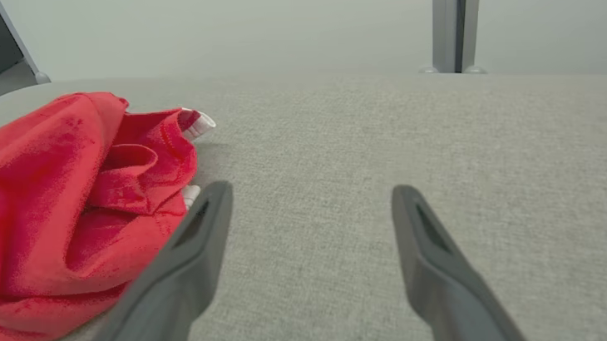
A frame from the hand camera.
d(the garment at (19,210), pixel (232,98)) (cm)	22.4
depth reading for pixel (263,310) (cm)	18.3
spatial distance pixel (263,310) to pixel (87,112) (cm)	13.4
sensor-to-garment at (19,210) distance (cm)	18.5
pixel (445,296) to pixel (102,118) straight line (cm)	20.3
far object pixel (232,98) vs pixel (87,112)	pixel (232,98)
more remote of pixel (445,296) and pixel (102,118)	pixel (102,118)
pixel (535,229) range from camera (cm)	18.9
